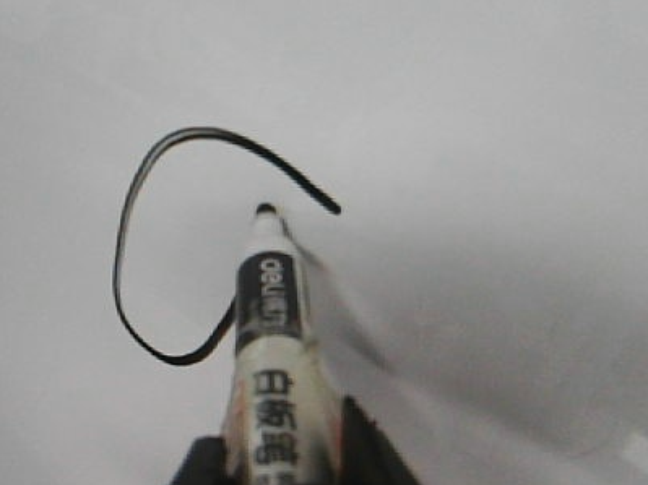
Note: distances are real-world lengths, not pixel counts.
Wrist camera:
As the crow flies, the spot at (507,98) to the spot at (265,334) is 2.4 inches.
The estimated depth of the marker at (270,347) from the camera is 5.3 inches.
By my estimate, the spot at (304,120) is 6.9 inches from the camera.
